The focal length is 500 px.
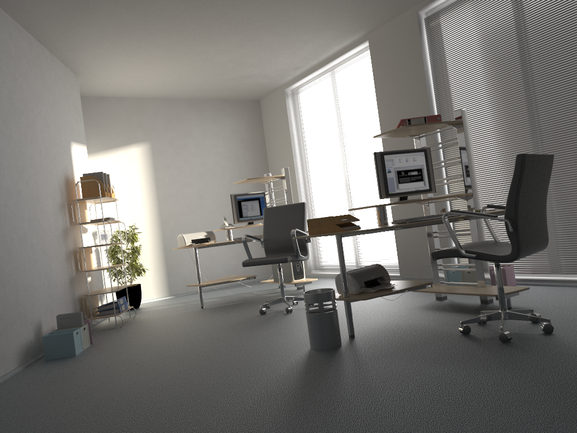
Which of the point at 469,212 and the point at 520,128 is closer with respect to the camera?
the point at 469,212

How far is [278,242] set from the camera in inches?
205

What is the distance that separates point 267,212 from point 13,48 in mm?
2805

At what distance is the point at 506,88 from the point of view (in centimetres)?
465

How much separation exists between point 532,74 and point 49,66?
4.76 metres

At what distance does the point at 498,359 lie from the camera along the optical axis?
8.38ft

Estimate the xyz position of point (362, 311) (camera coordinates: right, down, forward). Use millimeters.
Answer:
(639, 826, 4345)

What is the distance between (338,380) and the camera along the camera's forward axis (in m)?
2.56

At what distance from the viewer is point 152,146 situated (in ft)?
24.4

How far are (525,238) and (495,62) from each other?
8.28 ft

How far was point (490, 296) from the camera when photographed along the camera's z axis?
3.98 metres

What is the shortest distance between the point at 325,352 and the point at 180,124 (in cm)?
541

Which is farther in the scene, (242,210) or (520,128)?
(242,210)

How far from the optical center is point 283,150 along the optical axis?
7.98 meters

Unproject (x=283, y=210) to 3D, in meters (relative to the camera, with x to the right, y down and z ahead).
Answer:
(-0.05, -0.07, 5.28)

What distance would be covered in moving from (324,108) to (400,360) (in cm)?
491

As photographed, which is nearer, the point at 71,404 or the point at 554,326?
the point at 71,404

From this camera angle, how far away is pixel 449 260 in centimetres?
534

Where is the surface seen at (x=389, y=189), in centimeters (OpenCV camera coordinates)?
(79, -21, 394)

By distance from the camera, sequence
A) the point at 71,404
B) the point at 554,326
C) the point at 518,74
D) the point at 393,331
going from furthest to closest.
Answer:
the point at 518,74, the point at 393,331, the point at 554,326, the point at 71,404

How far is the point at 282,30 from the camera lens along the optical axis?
5580mm

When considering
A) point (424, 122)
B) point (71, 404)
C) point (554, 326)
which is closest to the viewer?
point (71, 404)

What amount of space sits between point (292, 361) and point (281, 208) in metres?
2.46
